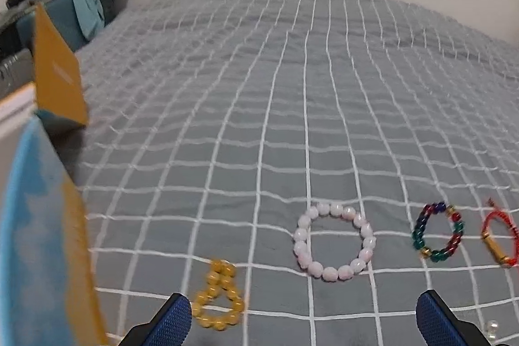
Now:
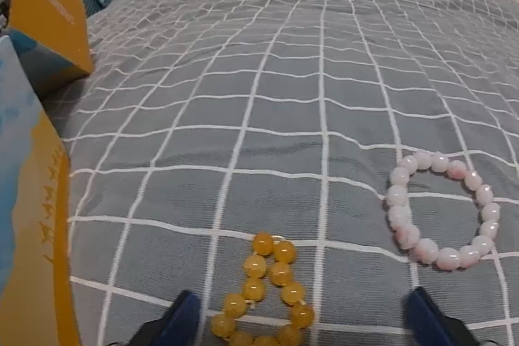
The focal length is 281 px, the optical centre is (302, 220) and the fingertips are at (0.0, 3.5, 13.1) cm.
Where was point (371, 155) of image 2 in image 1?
[289, 206]
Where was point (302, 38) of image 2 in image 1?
[254, 103]
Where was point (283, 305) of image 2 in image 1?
[228, 299]
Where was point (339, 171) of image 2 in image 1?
[265, 219]
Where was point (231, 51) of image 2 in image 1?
[199, 118]
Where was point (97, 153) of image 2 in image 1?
[106, 203]
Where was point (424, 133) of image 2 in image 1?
[332, 186]
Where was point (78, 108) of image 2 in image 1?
[83, 160]
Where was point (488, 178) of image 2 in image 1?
[375, 217]
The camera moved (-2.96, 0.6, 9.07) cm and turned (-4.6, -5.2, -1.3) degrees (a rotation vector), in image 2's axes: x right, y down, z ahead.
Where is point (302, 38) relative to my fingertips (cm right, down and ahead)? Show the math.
In image 1: (254, 103)
Lens distortion: too large to triangulate
Depth by eye ≈ 25.6 cm
Right of the camera ≈ 0.0 cm
Down from the camera ≈ -19.4 cm
From the fingertips = (right, down, depth) - fingertips = (0.0, -19.4, 25.6) - (0.0, 3.5, 13.1) = (0.0, -22.9, 12.5) cm
Would the fingertips close on that exact spot? no
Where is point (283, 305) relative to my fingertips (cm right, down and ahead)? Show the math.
In image 1: (228, 299)
Lens distortion: too large to triangulate
Depth by eye ≈ 11.1 cm
Right of the camera ≈ -0.8 cm
Down from the camera ≈ 3.5 cm
From the fingertips = (right, down, depth) - fingertips = (-0.8, 3.5, 11.1) - (0.0, 3.5, 13.1) = (-0.8, 0.0, -2.0) cm
Would the fingertips close on that exact spot? yes
